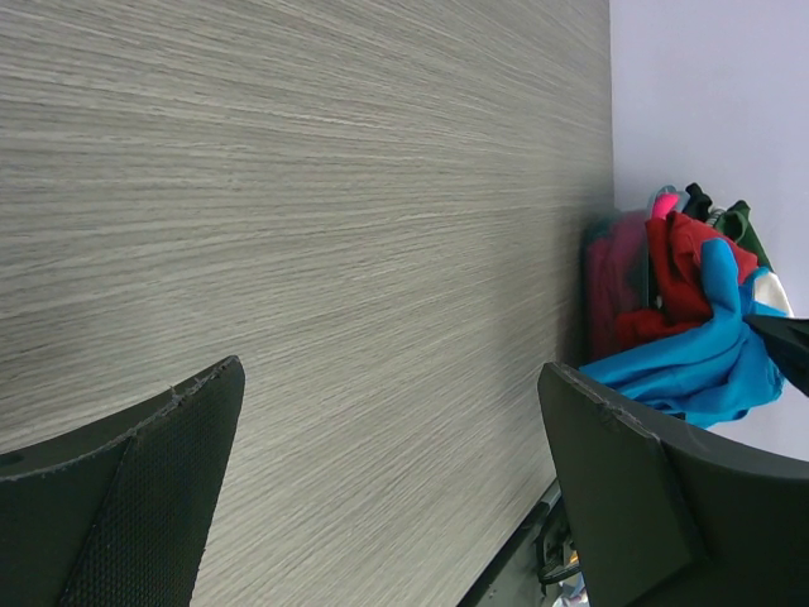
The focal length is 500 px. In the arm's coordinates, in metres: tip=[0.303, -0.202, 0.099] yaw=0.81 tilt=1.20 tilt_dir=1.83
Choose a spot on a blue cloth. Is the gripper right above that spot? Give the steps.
Blue cloth: pixel (712, 372)
Going straight down, the gripper lands at: (224, 356)
Offset right in the image ~ 0.431 m
Offset up in the image ~ -0.034 m
Image right, in the arm's axes = (cos(yaw), sin(yaw)) = (cos(0.81), sin(0.81)) = (0.689, 0.724)
Image up, in the arm's axes = (-sin(yaw), cos(yaw)) = (-0.724, 0.689)
Move = offset right * image right + offset up * image up = 0.431 * (0.689, 0.724) + (-0.034) * (-0.724, 0.689) = (0.322, 0.289) m
New position = tip + move = (0.303, -0.202) + (0.322, 0.289) = (0.625, 0.087) m
Length of the move = sqrt(0.322**2 + 0.289**2) = 0.433 m
Lined up (within 0.02 m)? 0.433 >= 0.02, so no
